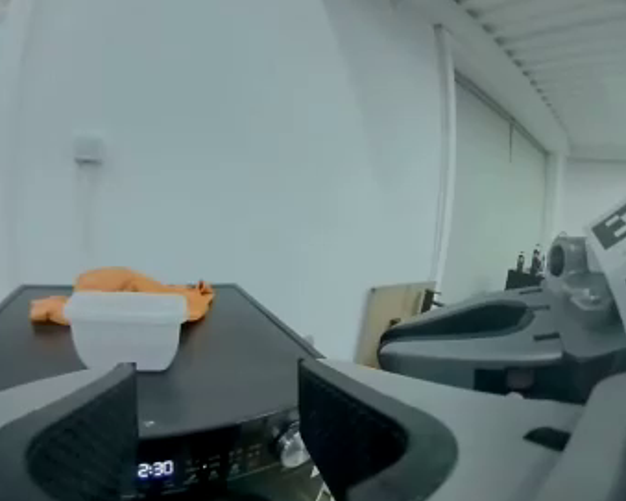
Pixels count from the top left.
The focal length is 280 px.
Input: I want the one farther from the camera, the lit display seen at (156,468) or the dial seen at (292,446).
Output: The dial.
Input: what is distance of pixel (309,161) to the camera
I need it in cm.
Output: 119.4cm.
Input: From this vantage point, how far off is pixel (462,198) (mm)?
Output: 2374mm.
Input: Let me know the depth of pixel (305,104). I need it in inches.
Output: 44.7in.
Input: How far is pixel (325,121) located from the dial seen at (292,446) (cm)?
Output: 121.2cm.
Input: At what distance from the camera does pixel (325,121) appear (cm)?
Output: 121.4cm.
